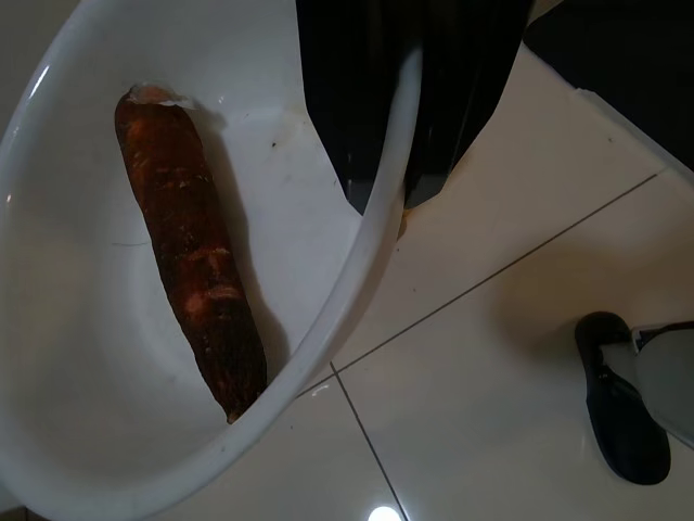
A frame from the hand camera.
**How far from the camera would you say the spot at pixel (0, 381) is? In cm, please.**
13.5 cm

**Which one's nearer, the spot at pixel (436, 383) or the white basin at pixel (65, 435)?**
the white basin at pixel (65, 435)

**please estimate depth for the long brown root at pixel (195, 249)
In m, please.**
0.126 m

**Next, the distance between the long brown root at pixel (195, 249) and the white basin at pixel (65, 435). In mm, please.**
65 mm

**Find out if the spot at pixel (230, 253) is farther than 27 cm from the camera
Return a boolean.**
false

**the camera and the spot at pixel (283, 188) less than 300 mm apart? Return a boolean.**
true

